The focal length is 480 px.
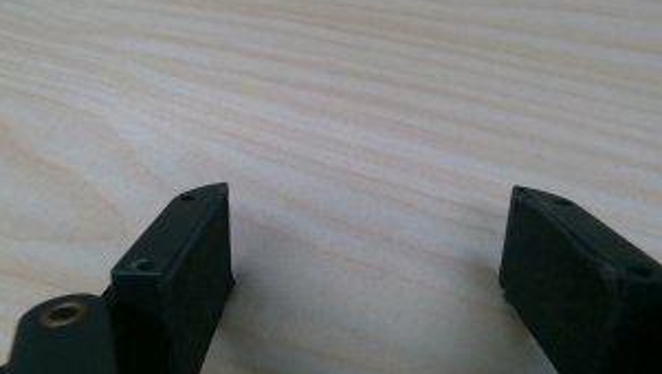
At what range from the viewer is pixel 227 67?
139 millimetres

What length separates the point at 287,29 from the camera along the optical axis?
5.83 inches

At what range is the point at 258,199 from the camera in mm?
117

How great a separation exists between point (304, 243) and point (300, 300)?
0.045ft

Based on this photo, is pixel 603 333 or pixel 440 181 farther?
pixel 440 181

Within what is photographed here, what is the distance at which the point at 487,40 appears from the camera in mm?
147

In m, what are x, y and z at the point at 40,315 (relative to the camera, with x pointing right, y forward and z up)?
(-0.037, 0.060, -0.016)

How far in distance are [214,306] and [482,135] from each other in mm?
84

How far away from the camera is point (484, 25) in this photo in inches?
5.92

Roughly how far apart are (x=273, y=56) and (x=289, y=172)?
42mm

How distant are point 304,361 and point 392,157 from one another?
0.06 m

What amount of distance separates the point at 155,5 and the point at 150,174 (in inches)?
2.60

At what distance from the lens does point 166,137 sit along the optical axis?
126 millimetres

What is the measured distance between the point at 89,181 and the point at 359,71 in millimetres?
79

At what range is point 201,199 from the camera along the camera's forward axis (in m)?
0.08

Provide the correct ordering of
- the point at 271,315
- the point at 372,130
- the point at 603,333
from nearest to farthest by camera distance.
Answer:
the point at 603,333 < the point at 271,315 < the point at 372,130

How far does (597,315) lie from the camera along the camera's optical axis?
0.218 ft

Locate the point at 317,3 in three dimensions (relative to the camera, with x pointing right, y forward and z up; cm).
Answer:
(-0.4, 15.5, 6.0)

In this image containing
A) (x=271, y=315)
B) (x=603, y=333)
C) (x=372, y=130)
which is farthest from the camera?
(x=372, y=130)

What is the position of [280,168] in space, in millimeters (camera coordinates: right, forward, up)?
(-13, 122, 5)

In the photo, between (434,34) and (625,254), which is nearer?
(625,254)

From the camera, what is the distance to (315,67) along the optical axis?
0.14 metres

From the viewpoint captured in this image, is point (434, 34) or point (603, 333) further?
point (434, 34)
